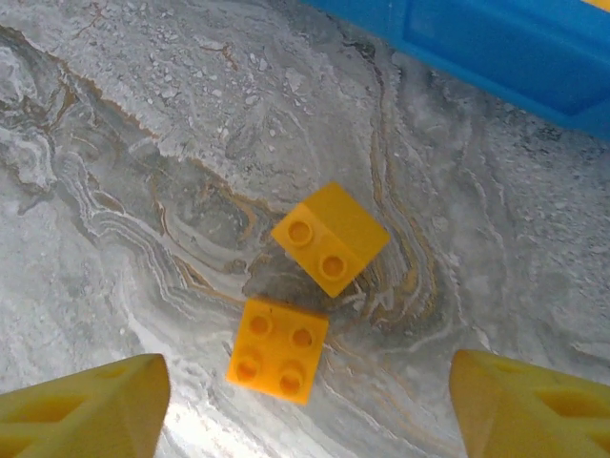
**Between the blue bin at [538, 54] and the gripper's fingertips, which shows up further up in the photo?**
the blue bin at [538, 54]

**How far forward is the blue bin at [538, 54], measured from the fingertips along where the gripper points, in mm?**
52 mm

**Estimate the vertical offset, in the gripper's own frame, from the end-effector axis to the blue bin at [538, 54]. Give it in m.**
0.072 m up

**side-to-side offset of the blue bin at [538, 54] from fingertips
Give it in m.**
0.069 m right

